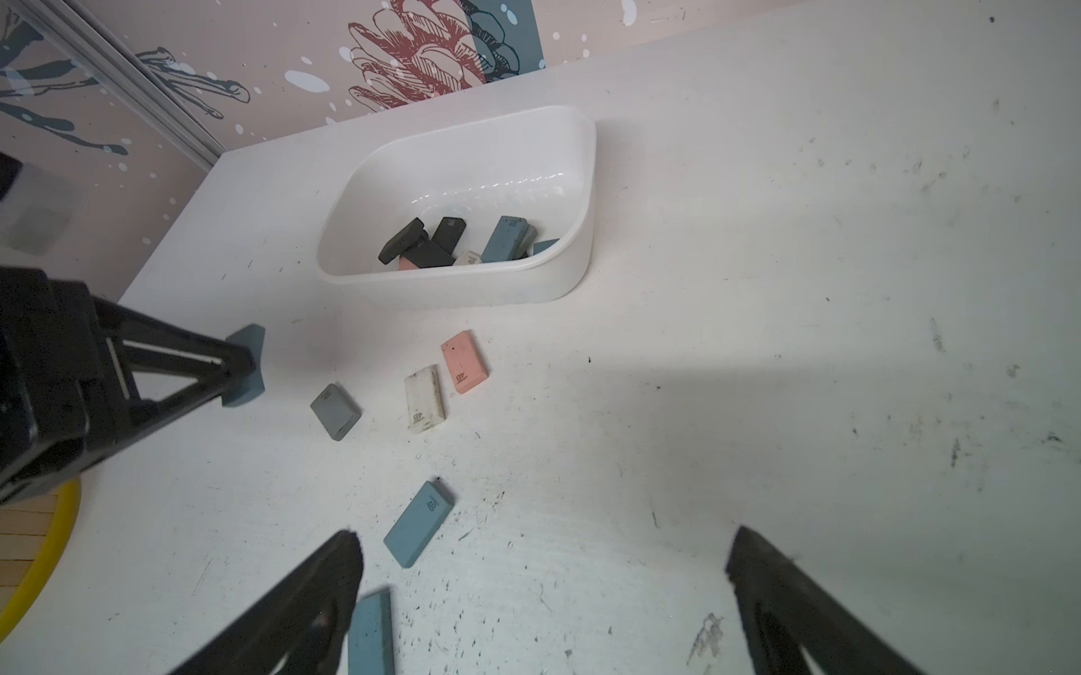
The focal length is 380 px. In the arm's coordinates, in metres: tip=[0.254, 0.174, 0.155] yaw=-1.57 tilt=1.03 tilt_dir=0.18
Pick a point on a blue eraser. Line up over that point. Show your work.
Blue eraser: at (429, 507)
Going straight down, the gripper lands at: (616, 568)
Offset right in the image ≈ -0.119 m
Offset up in the image ≈ 0.032 m
Image right, in the arm's axes = (cos(yaw), sin(yaw)) = (cos(-1.57), sin(-1.57)) = (0.001, -1.000)
Image up, in the arm's axes = (-sin(yaw), cos(yaw)) = (1.000, 0.001)
Move = offset right * image right + offset up * image up = -0.119 * (0.001, -1.000) + 0.032 * (1.000, 0.001) = (0.032, 0.119) m
Target = tip + move = (0.254, 0.174) + (0.032, 0.119) = (0.286, 0.293) m
Distance to move = sqrt(0.032^2 + 0.119^2) = 0.123 m
Already lined up (within 0.02 m)? 0.123 >= 0.02, so no
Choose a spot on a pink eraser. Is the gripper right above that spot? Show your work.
Pink eraser: at (459, 350)
Going straight down, the gripper lands at: (616, 568)
Offset right in the image ≈ -0.111 m
Offset up in the image ≈ 0.142 m
Image right, in the arm's axes = (cos(yaw), sin(yaw)) = (cos(-1.57), sin(-1.57)) = (0.001, -1.000)
Image up, in the arm's axes = (-sin(yaw), cos(yaw)) = (1.000, 0.001)
Move = offset right * image right + offset up * image up = -0.111 * (0.001, -1.000) + 0.142 * (1.000, 0.001) = (0.142, 0.111) m
Target = tip + move = (0.254, 0.174) + (0.142, 0.111) = (0.396, 0.285) m
Distance to move = sqrt(0.142^2 + 0.111^2) = 0.180 m
Lined up (within 0.02 m)? 0.180 >= 0.02, so no
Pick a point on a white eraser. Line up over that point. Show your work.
White eraser: at (422, 385)
Going straight down, the gripper lands at: (616, 568)
Offset right in the image ≈ -0.141 m
Offset up in the image ≈ 0.117 m
Image right, in the arm's axes = (cos(yaw), sin(yaw)) = (cos(-1.57), sin(-1.57)) = (0.001, -1.000)
Image up, in the arm's axes = (-sin(yaw), cos(yaw)) = (1.000, 0.001)
Move = offset right * image right + offset up * image up = -0.141 * (0.001, -1.000) + 0.117 * (1.000, 0.001) = (0.117, 0.141) m
Target = tip + move = (0.254, 0.174) + (0.117, 0.141) = (0.371, 0.315) m
Distance to move = sqrt(0.117^2 + 0.141^2) = 0.183 m
Already lined up (within 0.02 m)? 0.183 >= 0.02, so no
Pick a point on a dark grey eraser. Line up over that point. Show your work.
Dark grey eraser: at (335, 411)
Going straight down, the gripper lands at: (616, 568)
Offset right in the image ≈ -0.221 m
Offset up in the image ≈ 0.104 m
Image right, in the arm's axes = (cos(yaw), sin(yaw)) = (cos(-1.57), sin(-1.57)) = (0.001, -1.000)
Image up, in the arm's axes = (-sin(yaw), cos(yaw)) = (1.000, 0.001)
Move = offset right * image right + offset up * image up = -0.221 * (0.001, -1.000) + 0.104 * (1.000, 0.001) = (0.104, 0.221) m
Target = tip + move = (0.254, 0.174) + (0.104, 0.221) = (0.358, 0.395) m
Distance to move = sqrt(0.104^2 + 0.221^2) = 0.244 m
Already lined up (within 0.02 m)? 0.244 >= 0.02, so no
